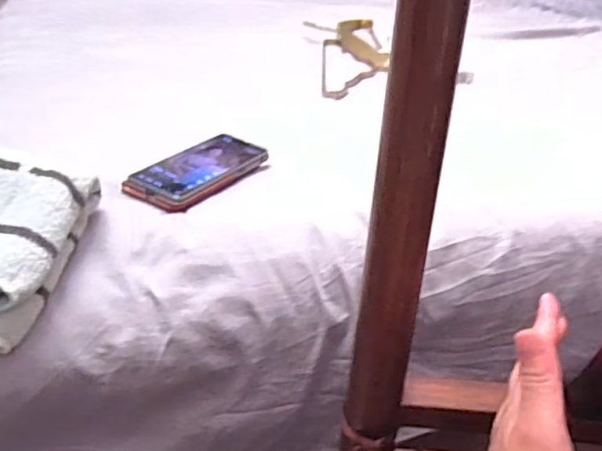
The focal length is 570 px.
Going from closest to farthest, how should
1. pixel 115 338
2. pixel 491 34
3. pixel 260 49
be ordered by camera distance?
1. pixel 115 338
2. pixel 260 49
3. pixel 491 34

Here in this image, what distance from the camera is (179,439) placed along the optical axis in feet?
1.662

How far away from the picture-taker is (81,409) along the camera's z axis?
456mm

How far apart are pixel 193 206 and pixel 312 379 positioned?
8.18 inches

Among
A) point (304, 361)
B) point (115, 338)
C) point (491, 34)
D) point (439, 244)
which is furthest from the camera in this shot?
point (491, 34)

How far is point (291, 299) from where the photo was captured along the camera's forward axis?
0.510m

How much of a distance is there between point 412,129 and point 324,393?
309 mm

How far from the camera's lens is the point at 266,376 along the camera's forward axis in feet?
1.656

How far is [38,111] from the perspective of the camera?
810mm

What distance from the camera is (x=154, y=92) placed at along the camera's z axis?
93.5 cm

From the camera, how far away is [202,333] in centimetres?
48.3

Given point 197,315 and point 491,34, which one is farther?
point 491,34

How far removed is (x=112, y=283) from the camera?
1.576 ft

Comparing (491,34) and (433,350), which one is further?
(491,34)

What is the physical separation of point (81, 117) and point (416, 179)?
0.667m

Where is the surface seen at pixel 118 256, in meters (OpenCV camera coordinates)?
(-0.161, 0.027, 0.500)

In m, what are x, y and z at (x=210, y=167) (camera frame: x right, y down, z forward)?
(-0.099, -0.064, 0.616)

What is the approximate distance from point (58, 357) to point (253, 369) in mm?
160

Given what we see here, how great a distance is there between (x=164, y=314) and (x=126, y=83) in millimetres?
579

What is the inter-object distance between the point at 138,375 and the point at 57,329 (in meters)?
0.074

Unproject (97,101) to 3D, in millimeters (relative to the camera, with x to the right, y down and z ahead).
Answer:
(-315, -192, 875)

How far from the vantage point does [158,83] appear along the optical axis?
959 mm

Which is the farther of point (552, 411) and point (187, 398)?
point (187, 398)
